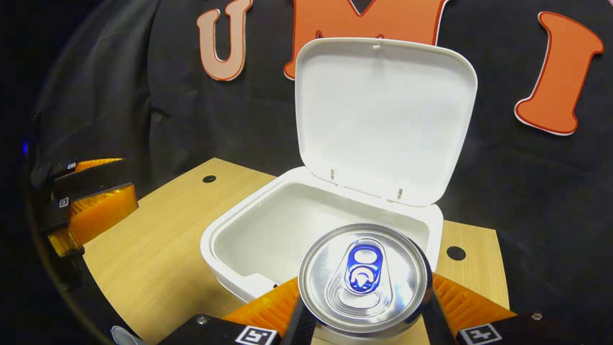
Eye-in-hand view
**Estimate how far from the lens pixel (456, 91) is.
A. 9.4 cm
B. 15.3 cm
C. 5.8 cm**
B

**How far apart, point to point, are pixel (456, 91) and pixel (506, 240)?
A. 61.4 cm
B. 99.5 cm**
A

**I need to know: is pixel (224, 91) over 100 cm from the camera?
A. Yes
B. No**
B

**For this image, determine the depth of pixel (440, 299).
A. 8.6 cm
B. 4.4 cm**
A

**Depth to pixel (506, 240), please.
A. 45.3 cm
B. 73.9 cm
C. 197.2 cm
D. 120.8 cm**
A

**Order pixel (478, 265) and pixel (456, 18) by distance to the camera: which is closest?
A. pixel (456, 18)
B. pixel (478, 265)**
A

